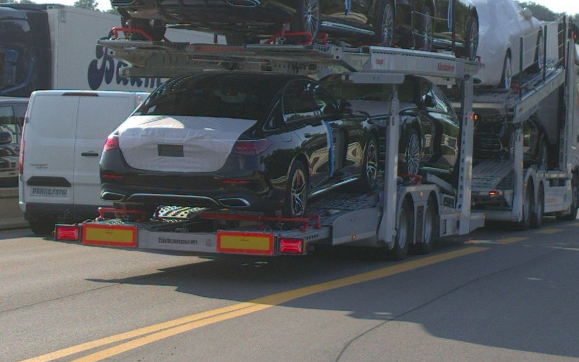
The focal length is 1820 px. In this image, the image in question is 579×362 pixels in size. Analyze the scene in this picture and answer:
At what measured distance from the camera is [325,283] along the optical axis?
17414mm

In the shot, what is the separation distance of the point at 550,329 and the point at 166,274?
16.5ft

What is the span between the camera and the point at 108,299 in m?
15.4

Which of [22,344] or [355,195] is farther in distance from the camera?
[355,195]

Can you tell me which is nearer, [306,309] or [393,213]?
[306,309]

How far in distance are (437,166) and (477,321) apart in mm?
8622

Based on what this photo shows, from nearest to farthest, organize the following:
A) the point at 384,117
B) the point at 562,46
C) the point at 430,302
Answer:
the point at 430,302 → the point at 384,117 → the point at 562,46

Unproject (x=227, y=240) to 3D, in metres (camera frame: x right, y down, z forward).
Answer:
(-0.57, 0.54, 16.72)

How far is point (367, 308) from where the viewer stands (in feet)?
50.2

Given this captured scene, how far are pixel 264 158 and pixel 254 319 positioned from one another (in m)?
3.05

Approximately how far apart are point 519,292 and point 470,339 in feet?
14.1

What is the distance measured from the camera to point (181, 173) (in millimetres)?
17074

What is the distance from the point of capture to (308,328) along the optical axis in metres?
13.6

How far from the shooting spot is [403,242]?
2027cm

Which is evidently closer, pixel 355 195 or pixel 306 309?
pixel 306 309

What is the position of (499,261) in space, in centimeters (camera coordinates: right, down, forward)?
(244, 94, 2121)

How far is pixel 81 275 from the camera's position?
1774cm

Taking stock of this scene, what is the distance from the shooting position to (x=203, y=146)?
16962mm

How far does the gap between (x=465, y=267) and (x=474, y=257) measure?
1855mm

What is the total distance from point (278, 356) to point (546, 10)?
1968cm

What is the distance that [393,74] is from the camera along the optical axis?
1942 centimetres

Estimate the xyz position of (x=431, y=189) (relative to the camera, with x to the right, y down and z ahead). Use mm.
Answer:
(1673, 94, 21422)

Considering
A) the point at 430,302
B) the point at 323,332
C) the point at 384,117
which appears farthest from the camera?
the point at 384,117
